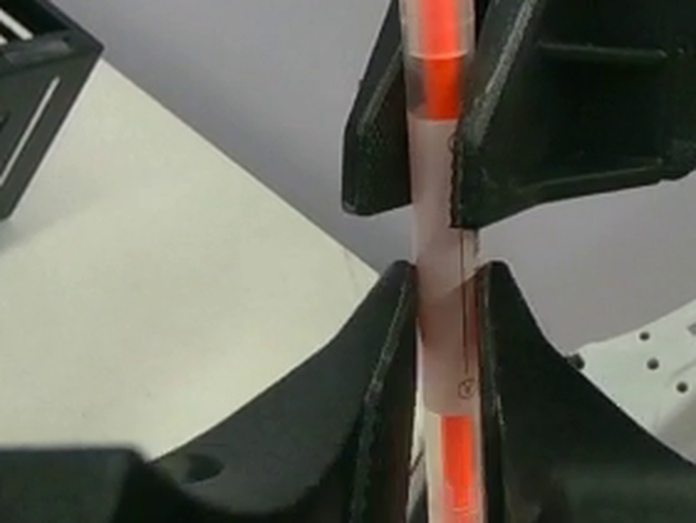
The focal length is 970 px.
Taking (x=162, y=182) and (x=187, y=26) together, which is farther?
(x=187, y=26)

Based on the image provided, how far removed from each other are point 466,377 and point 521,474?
0.064 meters

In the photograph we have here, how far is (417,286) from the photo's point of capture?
0.137m

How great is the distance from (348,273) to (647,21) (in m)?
0.594

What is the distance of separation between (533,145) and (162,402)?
437 mm

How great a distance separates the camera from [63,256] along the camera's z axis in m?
0.606

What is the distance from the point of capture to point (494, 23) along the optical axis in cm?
14.0

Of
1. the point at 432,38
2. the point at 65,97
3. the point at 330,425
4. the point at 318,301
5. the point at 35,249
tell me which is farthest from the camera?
the point at 318,301

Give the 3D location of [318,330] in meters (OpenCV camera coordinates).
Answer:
(-0.019, 0.047, 0.689)

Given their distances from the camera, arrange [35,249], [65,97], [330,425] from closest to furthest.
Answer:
[330,425], [65,97], [35,249]

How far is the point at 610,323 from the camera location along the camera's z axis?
0.778 meters

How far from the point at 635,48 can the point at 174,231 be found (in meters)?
0.535

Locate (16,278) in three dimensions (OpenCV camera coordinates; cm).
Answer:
(-18.2, 0.8, 57.2)

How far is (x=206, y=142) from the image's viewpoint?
79.7 centimetres

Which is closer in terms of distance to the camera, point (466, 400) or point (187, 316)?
point (466, 400)

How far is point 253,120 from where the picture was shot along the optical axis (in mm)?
823

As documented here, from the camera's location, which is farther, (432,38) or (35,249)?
(35,249)

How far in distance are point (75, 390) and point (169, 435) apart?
54 mm

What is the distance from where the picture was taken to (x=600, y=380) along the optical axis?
1.578 feet

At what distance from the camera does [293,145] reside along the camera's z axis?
32.24 inches

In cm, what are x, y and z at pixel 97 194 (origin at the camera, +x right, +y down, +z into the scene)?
(-16.4, -4.6, 67.0)

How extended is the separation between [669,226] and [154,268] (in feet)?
1.265

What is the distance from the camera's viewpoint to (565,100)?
170mm
